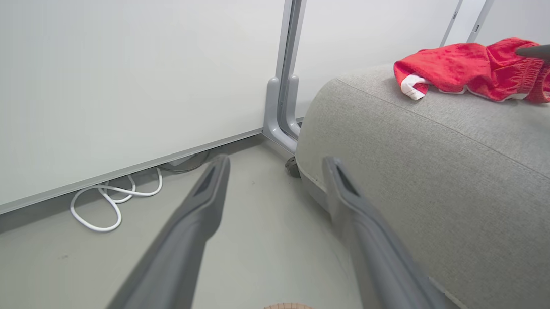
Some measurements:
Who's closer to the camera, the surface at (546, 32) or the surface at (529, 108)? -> Pretty sure it's the surface at (529, 108).
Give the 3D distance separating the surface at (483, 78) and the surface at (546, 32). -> Close to 102.3 centimeters.
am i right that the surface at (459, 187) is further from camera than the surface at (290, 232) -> no
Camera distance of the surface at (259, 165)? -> Estimated at 74.2 centimeters.
